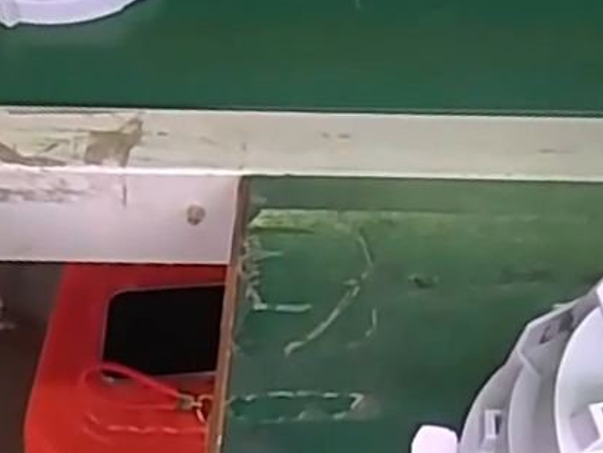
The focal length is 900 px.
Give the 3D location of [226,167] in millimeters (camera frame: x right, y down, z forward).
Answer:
(-31, -24, 376)

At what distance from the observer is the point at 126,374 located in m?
0.632

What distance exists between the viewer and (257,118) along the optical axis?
391mm

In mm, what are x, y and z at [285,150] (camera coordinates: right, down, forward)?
(-7, -32, 379)

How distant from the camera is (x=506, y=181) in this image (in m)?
0.371

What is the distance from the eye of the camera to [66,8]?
444mm

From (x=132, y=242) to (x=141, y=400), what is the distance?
9.98 inches

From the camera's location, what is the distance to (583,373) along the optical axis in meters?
0.244

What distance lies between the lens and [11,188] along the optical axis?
0.384 metres

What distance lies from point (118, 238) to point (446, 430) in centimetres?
17.8

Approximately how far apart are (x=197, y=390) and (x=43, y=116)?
0.930ft

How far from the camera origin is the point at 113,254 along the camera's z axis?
16.21 inches

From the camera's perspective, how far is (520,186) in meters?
0.371

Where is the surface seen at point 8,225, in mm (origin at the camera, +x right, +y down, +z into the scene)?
(-128, -1, 401)

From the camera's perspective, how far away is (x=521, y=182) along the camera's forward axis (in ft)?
1.216
